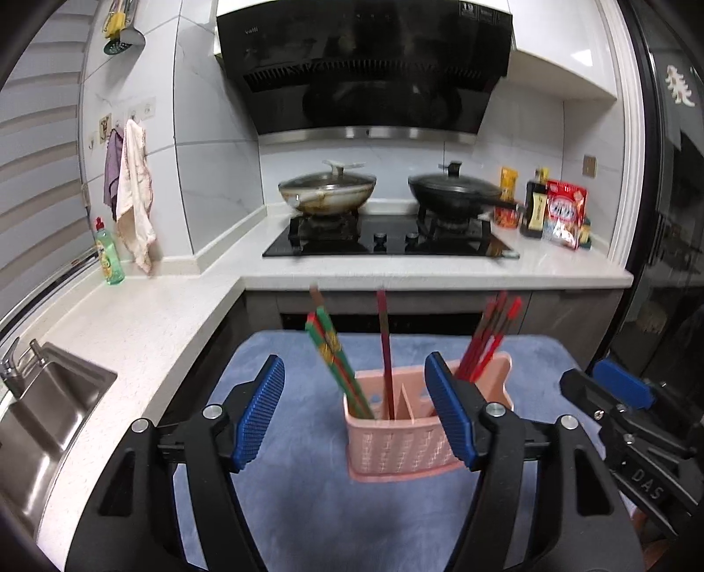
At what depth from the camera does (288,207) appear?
1133 mm

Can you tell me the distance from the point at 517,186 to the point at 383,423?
1250mm

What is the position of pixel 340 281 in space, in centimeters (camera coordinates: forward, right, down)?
(63.8, -2.9, -0.9)

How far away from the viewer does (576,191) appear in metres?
0.712

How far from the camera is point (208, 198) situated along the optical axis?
687mm

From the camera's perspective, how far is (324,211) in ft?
2.538

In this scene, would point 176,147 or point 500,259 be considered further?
point 500,259

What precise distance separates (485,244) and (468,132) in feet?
1.602

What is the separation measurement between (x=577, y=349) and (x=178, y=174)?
4.653 ft

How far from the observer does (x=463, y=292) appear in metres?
0.652

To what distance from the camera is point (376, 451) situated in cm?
23.4

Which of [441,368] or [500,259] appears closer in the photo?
[441,368]

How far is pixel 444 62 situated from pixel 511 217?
0.645 metres

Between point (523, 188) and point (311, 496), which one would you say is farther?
point (523, 188)

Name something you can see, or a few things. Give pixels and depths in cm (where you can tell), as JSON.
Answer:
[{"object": "white L-shaped counter", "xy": [131, 325], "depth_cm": 44.7}, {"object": "dark red chopstick", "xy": [385, 347], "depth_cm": 24.8}, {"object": "pink utensil basket", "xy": [396, 445], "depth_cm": 22.6}, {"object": "steel sink", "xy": [39, 417]}, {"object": "black hob", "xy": [391, 242], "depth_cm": 78.9}, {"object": "blue mat", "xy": [307, 505], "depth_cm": 23.8}]

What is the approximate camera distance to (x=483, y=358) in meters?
0.239

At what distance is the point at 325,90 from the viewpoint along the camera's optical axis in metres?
0.765

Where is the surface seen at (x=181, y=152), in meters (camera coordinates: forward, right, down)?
(0.519, -0.431, -0.334)
